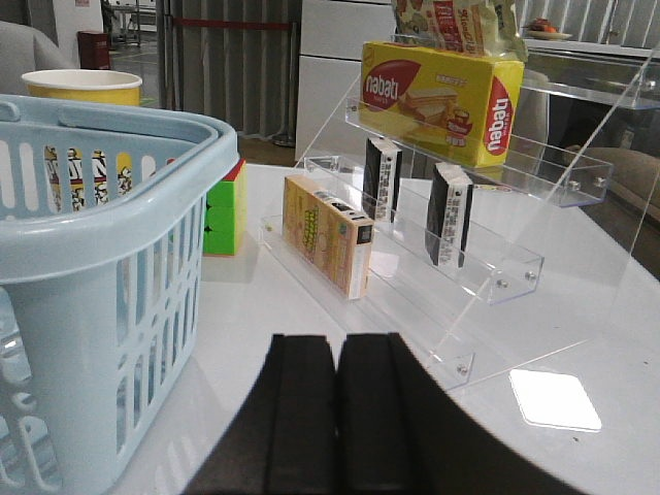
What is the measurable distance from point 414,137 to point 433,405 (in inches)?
17.94

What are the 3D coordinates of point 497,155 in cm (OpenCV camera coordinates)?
(15.3, -7.2, 45.8)

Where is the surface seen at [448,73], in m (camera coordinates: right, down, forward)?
(0.110, -0.146, 0.461)

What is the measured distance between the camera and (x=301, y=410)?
86 millimetres

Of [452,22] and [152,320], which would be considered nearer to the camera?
[152,320]

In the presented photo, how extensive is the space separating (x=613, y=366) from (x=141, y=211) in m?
0.422

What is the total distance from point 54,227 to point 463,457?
6.55 inches

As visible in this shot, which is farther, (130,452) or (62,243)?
(130,452)

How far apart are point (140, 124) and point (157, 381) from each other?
183mm

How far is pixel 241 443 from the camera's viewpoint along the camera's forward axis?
7.7 centimetres

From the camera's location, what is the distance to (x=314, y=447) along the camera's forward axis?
0.078m

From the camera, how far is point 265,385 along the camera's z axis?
9.3 cm

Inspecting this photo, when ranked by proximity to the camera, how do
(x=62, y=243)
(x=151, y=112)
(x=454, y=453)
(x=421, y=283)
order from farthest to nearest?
(x=421, y=283)
(x=151, y=112)
(x=62, y=243)
(x=454, y=453)

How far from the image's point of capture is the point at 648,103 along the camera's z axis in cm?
37.0

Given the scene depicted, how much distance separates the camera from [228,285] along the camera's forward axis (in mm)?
521

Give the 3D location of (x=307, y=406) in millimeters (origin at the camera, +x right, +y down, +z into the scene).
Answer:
(-3, 29, 87)

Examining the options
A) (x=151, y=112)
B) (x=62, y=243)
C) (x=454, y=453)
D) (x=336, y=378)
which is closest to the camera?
(x=454, y=453)

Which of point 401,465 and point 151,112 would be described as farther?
point 151,112

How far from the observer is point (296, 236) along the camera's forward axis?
580mm

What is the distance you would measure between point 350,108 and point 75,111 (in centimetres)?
32.2

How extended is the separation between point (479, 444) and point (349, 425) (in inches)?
0.82

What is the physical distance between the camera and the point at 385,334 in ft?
0.364

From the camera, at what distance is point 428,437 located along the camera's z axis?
0.076 m
